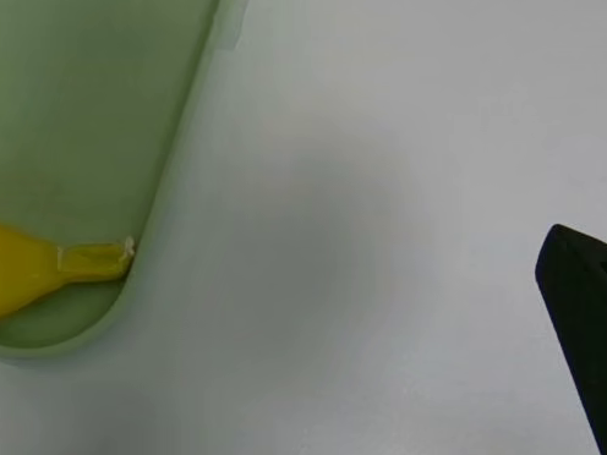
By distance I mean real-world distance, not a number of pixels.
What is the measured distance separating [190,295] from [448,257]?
0.076 m

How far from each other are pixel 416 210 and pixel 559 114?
0.051 meters

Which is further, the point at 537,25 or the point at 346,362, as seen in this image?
the point at 537,25

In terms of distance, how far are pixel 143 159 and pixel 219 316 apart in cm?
5.3

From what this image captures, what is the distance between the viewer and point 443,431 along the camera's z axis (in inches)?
9.25

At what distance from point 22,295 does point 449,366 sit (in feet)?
0.408

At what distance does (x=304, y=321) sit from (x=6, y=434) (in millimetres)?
95

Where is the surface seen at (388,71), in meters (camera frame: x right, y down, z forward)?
(0.024, -0.046, 0.251)

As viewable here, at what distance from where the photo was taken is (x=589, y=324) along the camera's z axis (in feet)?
0.349

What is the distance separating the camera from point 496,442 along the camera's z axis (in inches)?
9.28

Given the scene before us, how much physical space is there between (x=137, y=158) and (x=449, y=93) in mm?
95

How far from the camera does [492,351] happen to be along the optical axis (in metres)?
0.240

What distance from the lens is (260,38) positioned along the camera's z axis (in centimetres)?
25.0

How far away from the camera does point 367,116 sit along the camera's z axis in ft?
0.815

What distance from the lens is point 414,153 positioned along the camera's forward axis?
0.813ft

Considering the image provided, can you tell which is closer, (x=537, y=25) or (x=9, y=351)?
(x=9, y=351)

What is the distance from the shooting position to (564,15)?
0.848 ft

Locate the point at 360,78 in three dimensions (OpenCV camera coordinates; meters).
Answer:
(0.016, -0.044, 0.250)

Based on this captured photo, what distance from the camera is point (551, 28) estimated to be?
25.8 cm

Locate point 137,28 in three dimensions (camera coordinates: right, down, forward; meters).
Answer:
(-0.052, -0.061, 0.245)
